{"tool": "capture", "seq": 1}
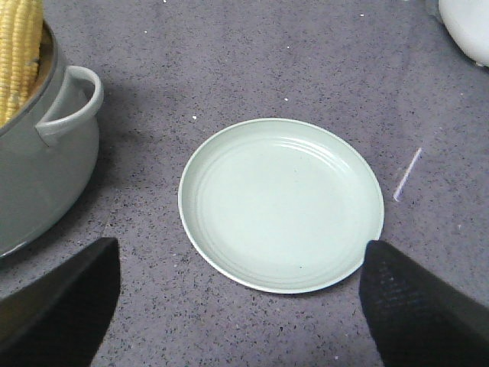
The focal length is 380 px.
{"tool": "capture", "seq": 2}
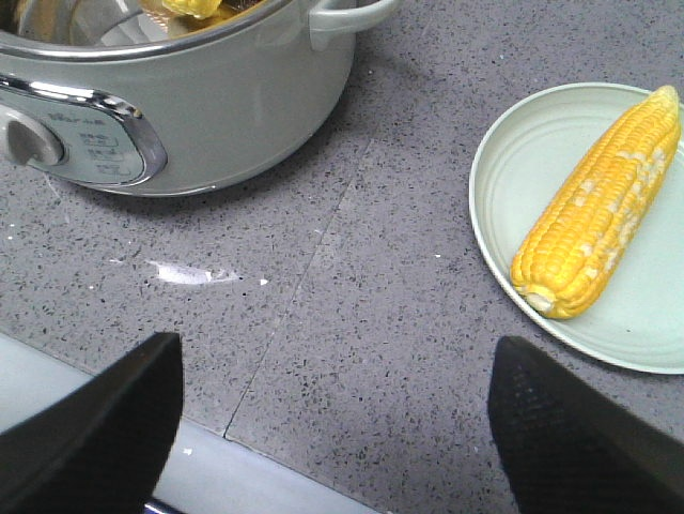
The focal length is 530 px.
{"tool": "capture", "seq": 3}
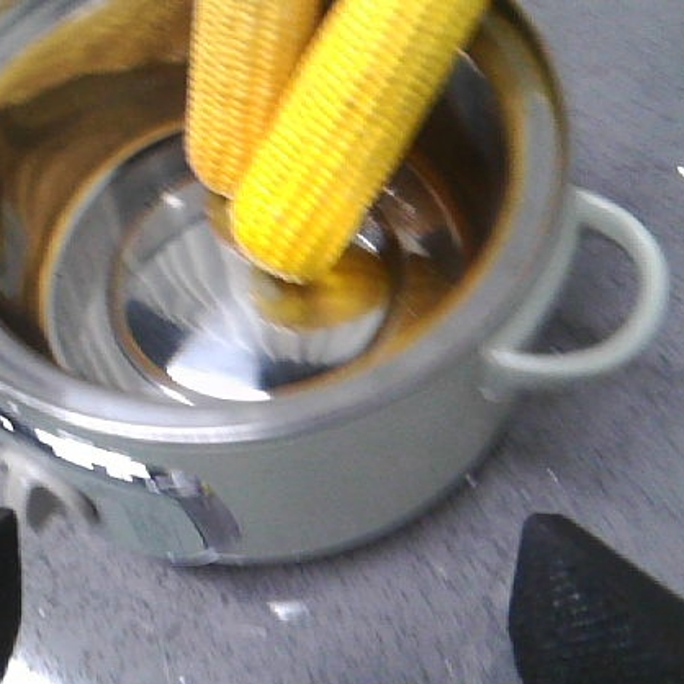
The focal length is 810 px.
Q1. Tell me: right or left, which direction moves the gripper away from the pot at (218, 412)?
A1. Right.

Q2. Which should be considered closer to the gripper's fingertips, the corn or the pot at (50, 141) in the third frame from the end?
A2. The pot.

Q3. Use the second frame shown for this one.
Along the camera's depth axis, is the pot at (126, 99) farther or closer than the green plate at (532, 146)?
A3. Closer.

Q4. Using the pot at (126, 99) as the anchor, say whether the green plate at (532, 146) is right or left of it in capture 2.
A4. Right.

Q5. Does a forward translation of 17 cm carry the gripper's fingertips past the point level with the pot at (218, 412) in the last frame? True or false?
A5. True.

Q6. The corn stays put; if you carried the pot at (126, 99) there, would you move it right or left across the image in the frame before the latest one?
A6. Right.

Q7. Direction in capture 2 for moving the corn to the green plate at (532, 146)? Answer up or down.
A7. Up.

